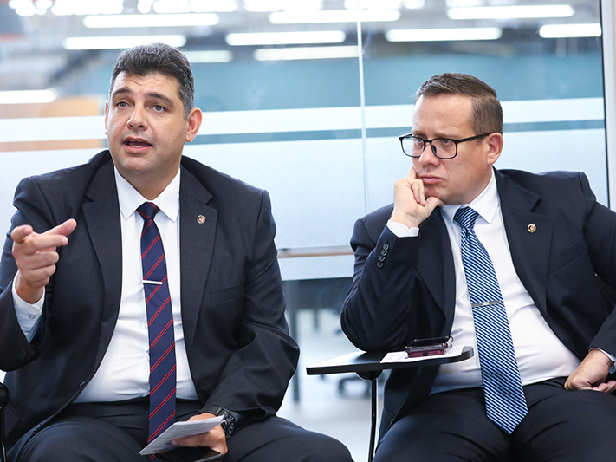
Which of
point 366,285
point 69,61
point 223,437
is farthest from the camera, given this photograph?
point 69,61

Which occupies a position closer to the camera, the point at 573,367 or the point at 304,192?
the point at 573,367

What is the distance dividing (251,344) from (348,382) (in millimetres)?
2879

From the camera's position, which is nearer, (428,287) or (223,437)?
(223,437)

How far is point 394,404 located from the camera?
4.54m

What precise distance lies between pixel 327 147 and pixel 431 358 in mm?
3392

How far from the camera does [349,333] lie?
15.1ft

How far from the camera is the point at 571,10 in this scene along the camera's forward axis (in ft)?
23.6

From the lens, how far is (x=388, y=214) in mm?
4938

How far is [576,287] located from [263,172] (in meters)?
2.53

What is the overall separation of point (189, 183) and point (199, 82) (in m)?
2.20

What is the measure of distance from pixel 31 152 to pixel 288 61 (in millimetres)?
1380

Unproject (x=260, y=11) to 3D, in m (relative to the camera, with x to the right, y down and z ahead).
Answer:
(-0.24, -1.11, 6.83)

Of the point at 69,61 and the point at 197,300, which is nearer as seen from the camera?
the point at 197,300

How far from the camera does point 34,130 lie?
6.47 metres

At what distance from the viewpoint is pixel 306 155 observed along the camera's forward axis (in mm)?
6871

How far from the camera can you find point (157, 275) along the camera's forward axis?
14.0 feet

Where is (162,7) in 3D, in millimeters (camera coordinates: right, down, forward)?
(-725, -1114, 6710)

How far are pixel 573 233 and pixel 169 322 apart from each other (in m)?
1.49

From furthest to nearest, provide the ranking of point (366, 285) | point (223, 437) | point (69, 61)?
point (69, 61) → point (366, 285) → point (223, 437)

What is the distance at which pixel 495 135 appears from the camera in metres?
4.88

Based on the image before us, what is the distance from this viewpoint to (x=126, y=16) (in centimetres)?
669

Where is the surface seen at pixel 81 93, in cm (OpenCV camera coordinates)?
(-111, -68, 662)
